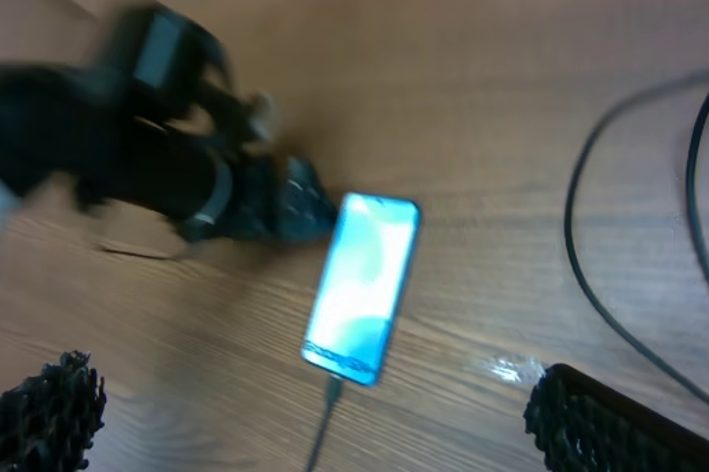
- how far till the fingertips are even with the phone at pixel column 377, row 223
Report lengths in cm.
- 28.9 centimeters
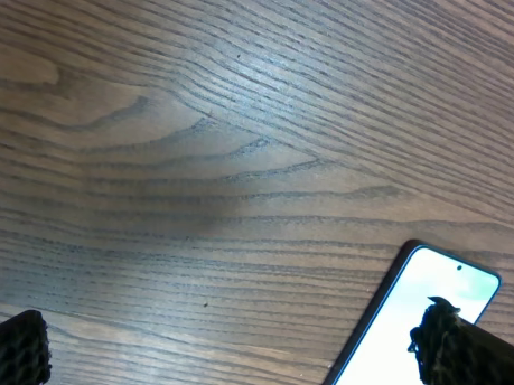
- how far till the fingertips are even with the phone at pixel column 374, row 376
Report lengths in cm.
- 9.5 centimeters
